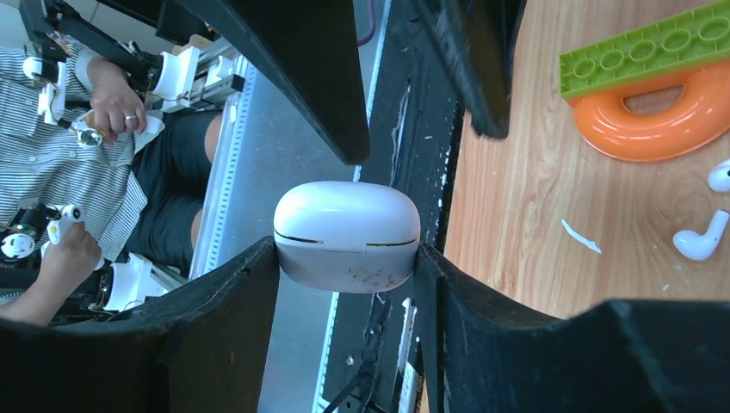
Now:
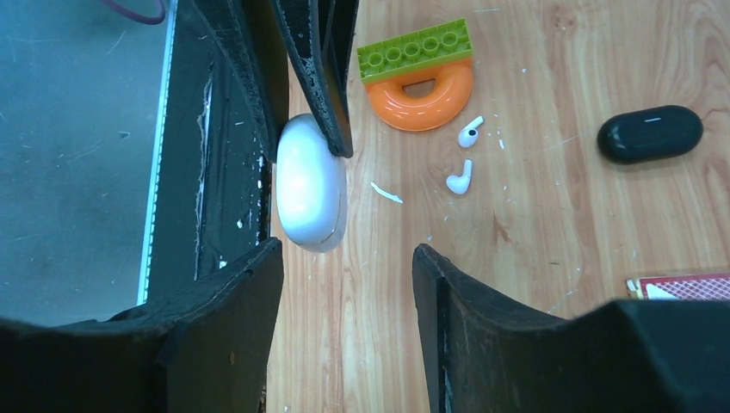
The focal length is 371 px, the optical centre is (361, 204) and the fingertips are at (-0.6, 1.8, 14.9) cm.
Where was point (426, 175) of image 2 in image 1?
[643, 222]
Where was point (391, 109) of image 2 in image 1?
[602, 131]
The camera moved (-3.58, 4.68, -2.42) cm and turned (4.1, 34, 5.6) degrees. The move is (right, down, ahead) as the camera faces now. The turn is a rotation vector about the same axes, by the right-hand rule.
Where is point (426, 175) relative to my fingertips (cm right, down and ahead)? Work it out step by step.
In image 1: (643, 222)
Lens distortion: small
Corrected for the turn = (643, 222) rotated by (-4.1, -34, -5.6) degrees = (384, 230)
Disparity in y = 230 - 175 = 55 px
Pixels from centre = 230 - 204 = 26 px
Depth = (focal length * move down - pixels from centre * move ahead) / disparity = (371 * 4.68 - 26 * (-2.42)) / 55 = (1736.28 - (-62.92)) / 55 = 1799.2 / 55 = 32.7 cm
Right of the camera = (x - centre x) * depth / focal length = (426 - 361) * 32.7 / 371 = 5.7 cm
Down from the camera = (y - centre y) * depth / focal length = (175 - 204) * 32.7 / 371 = -2.6 cm
Offset = (right, down, depth) - fingertips = (5.7, -2.6, 32.7) - (-0.6, 1.8, 14.9) = (6.3, -4.4, 17.8) cm
Would closing now pinch that exact spot? no
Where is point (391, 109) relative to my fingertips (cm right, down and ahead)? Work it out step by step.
In image 1: (602, 131)
Lens distortion: small
Corrected for the turn = (602, 131) rotated by (-4.1, -34, -5.6) degrees = (348, 159)
Disparity in y = 159 - 109 = 50 px
Pixels from centre = 159 - 204 = -45 px
Depth = (focal length * move down - pixels from centre * move ahead) / disparity = (371 * 4.68 - (-45) * (-2.42)) / 50 = (1736.28 - 108.9) / 50 = 1627.38 / 50 = 32.5 cm
Right of the camera = (x - centre x) * depth / focal length = (391 - 361) * 32.5 / 371 = 2.6 cm
Down from the camera = (y - centre y) * depth / focal length = (109 - 204) * 32.5 / 371 = -8.3 cm
Offset = (right, down, depth) - fingertips = (2.6, -8.3, 32.5) - (-0.6, 1.8, 14.9) = (3.2, -10.1, 17.6) cm
Would closing now pinch that exact spot? no
